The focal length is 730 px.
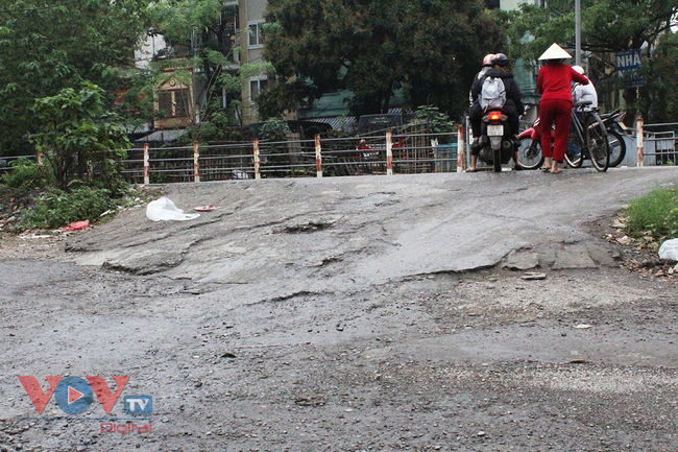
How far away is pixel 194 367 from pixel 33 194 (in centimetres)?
1034

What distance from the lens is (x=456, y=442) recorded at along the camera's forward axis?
3.11 m

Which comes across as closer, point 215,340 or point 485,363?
point 485,363

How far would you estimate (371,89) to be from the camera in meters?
29.7

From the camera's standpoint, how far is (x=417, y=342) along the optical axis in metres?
4.56

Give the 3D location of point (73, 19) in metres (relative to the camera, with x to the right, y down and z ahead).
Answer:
(-8.52, -6.63, 23.39)

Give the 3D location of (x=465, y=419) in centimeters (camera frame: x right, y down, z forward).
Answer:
(58, 88, 333)

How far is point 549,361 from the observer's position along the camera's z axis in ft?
13.4

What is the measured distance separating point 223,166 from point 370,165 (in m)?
4.02

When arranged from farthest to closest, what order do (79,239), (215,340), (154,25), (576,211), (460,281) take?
(154,25) > (79,239) > (576,211) > (460,281) > (215,340)

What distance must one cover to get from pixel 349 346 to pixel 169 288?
2688 mm

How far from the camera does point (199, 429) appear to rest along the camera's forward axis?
11.0ft

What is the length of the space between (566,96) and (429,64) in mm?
19768

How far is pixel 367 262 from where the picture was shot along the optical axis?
685cm

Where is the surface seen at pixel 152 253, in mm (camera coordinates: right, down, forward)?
(-2068, 301, 8094)

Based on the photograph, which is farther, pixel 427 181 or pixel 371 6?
pixel 371 6

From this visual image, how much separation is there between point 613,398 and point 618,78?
32277 mm

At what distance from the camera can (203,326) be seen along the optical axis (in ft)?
17.5

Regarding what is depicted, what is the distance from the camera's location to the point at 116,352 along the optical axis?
15.4 feet

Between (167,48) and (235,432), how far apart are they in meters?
30.6

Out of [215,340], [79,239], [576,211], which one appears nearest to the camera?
[215,340]

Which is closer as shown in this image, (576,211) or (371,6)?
(576,211)

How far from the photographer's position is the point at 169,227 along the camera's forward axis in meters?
9.68
